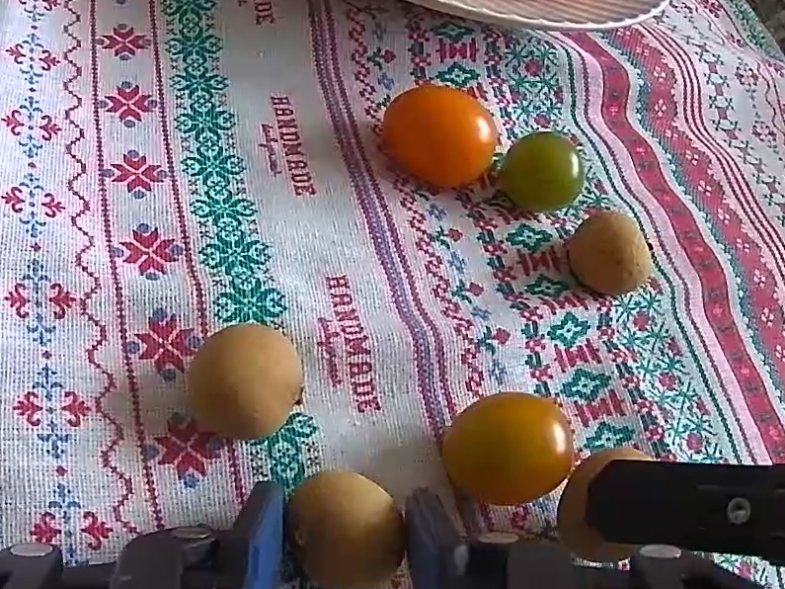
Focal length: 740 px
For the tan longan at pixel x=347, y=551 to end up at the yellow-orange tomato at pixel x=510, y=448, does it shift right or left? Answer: right
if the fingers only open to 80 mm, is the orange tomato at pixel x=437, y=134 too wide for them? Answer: nope
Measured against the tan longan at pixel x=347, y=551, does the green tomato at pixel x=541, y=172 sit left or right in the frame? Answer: right
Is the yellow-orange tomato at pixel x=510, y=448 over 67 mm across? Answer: nope
